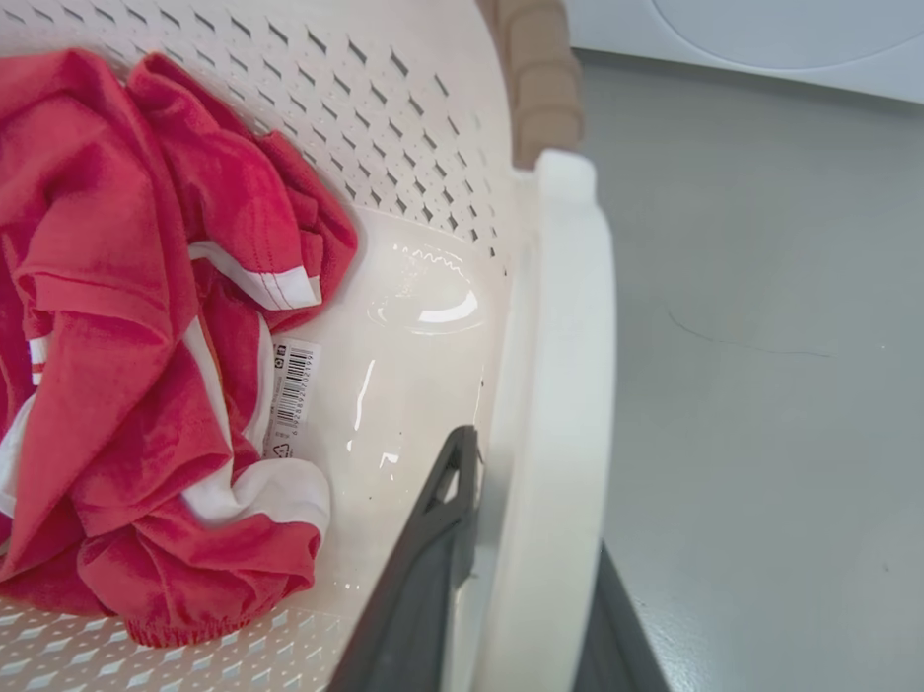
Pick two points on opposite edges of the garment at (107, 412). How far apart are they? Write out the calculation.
Real span ≈ 17.7 cm
Opposite edges: (107, 70), (107, 612)
Span in the image = 612 - 70 = 542 px
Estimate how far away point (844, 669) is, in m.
0.187
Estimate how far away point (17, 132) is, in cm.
14.5
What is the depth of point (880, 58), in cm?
17.6
